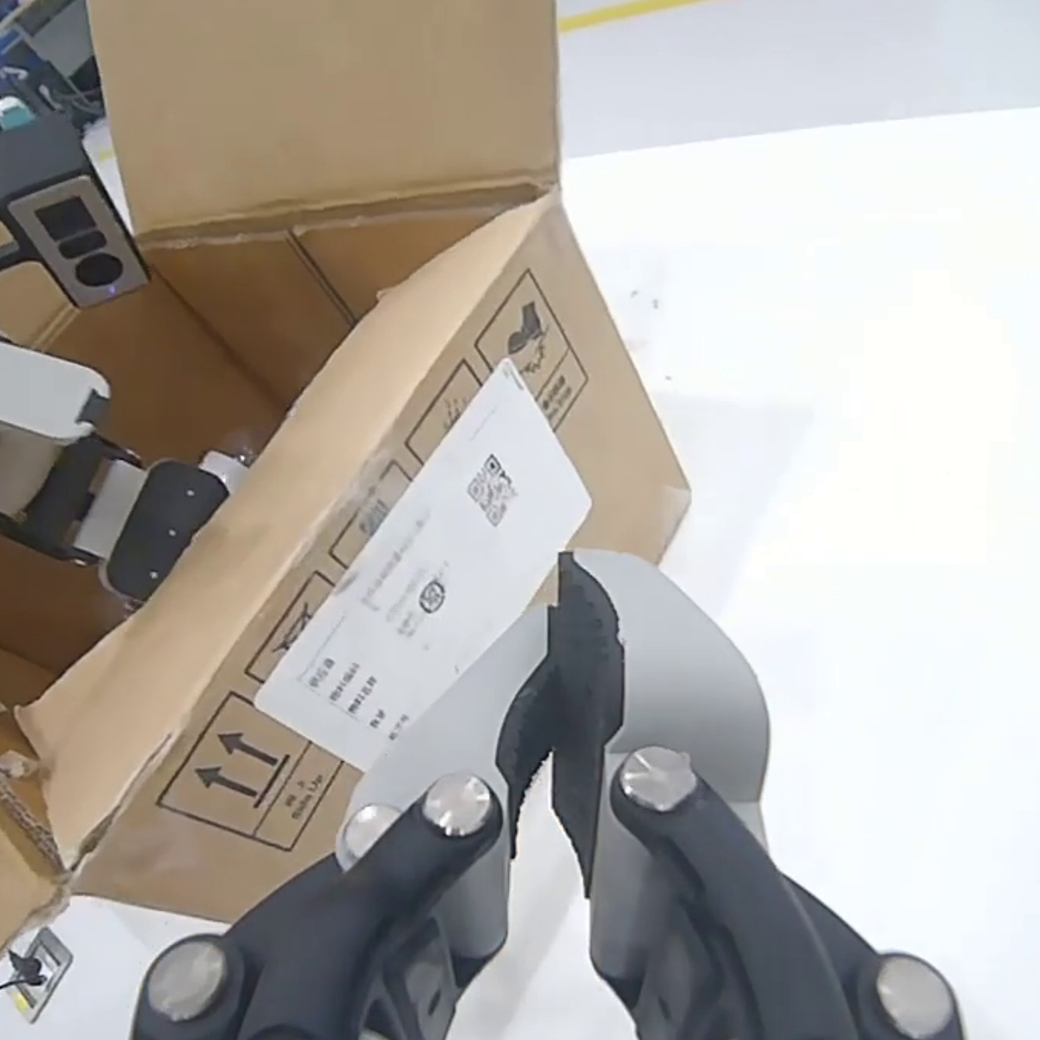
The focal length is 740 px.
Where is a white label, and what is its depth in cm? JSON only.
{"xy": [474, 534], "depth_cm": 24.2}
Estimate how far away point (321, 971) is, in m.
0.065
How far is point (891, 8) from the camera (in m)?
1.546
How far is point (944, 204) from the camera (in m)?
0.368
